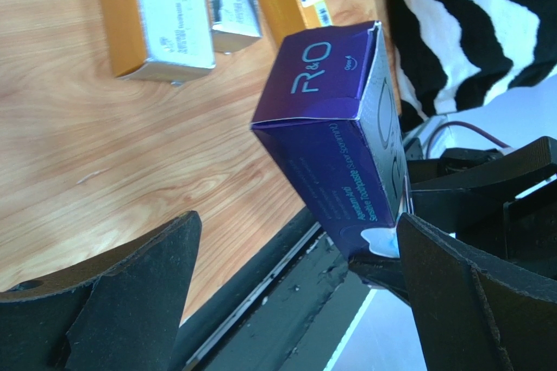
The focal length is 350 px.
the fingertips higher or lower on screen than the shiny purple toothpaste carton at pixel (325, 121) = lower
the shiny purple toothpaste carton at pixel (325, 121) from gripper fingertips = 5.4 centimeters
